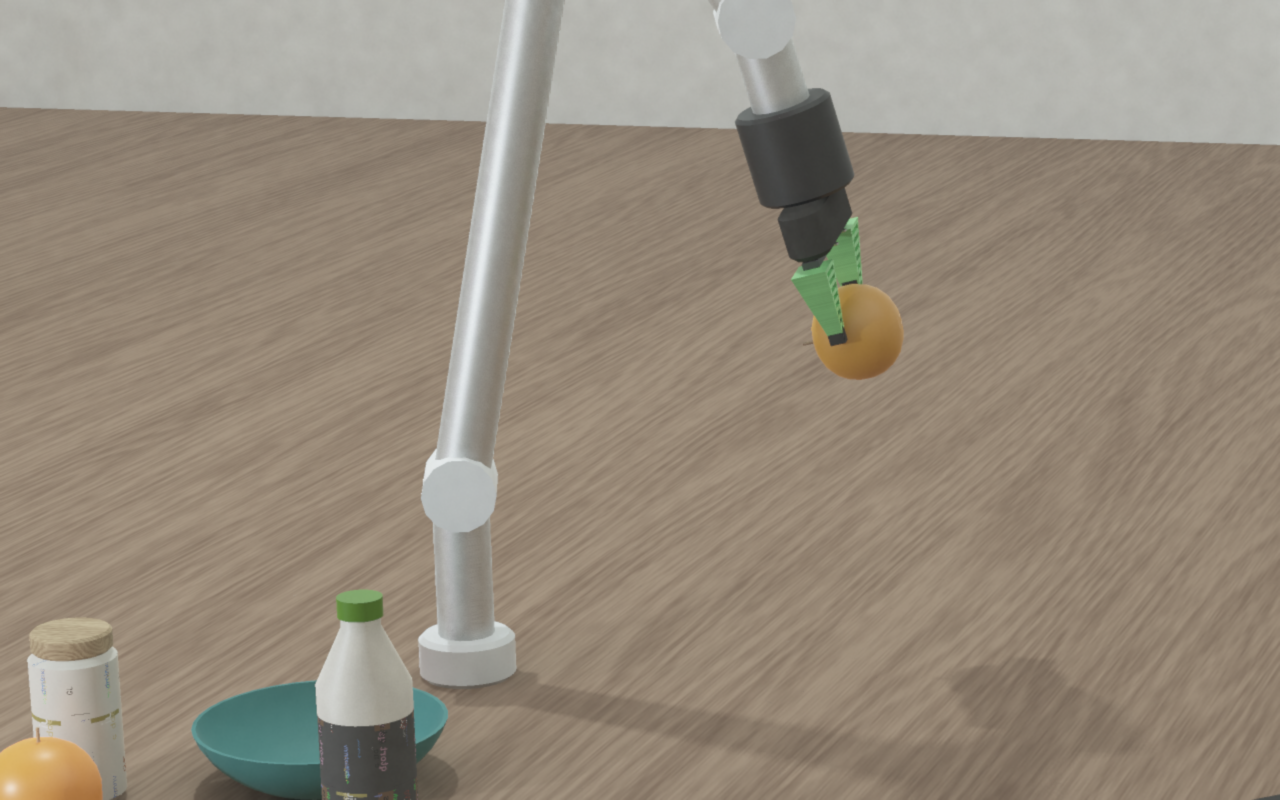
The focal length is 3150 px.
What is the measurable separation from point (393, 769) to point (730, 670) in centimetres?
49.2

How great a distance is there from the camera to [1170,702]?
235.8 cm

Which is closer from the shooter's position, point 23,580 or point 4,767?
point 4,767

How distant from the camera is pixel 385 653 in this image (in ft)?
6.643

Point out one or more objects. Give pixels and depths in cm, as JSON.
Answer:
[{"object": "bottle", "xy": [365, 709], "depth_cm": 201.4}]

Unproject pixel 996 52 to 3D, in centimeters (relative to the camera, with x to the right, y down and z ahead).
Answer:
(56.7, -55.3, 501.6)

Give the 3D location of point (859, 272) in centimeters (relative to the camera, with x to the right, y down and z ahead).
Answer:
(17.0, -9.9, 244.5)

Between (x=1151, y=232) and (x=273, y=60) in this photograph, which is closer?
(x=1151, y=232)

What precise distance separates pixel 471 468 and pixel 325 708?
1.348ft

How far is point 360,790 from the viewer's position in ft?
6.648

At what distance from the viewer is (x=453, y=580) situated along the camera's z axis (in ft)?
7.981

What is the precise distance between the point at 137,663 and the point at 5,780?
427 millimetres

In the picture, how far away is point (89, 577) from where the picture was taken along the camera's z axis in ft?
9.083

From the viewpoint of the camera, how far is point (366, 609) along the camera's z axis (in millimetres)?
2016

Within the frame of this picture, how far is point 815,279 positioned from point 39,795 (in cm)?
68.0

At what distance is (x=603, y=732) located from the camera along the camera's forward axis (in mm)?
2332

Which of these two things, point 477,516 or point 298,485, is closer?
point 477,516

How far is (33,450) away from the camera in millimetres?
3222
